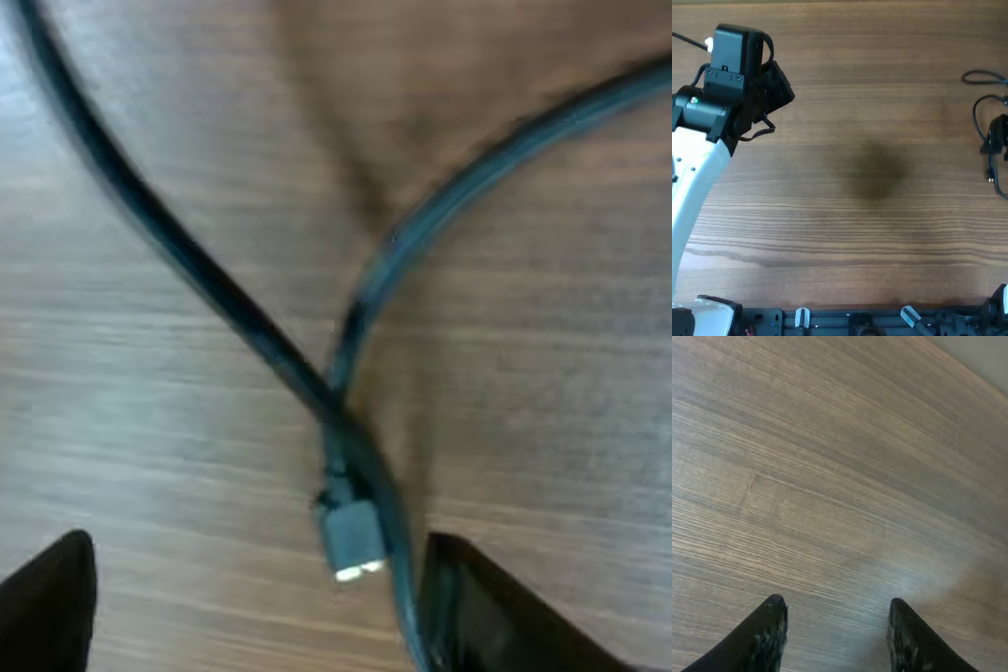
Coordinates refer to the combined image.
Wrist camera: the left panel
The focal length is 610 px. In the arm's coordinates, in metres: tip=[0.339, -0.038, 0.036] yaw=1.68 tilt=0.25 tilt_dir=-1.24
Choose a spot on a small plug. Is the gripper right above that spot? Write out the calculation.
Small plug: pixel (352, 539)
Going straight down, the gripper lands at: (317, 407)
Error right in the picture ≈ 0.010 m
Error up in the picture ≈ -0.032 m
Picture right, in the arm's axes = (cos(yaw), sin(yaw)) = (cos(1.68), sin(1.68)) = (-0.109, 0.994)
Picture up, in the arm's axes = (-sin(yaw), cos(yaw)) = (-0.994, -0.109)
Move = error right × picture right + error up × picture up = 0.010 × (-0.109, 0.994) + (-0.032) × (-0.994, -0.109) = (0.031, 0.013) m
Goal = tip + move = (0.339, -0.038) + (0.031, 0.013) = (0.370, -0.025) m
Distance to move = √(0.031² + 0.013²) = 0.034 m
Lined up (within 0.02 m)? 0.034 ≥ 0.02, so no
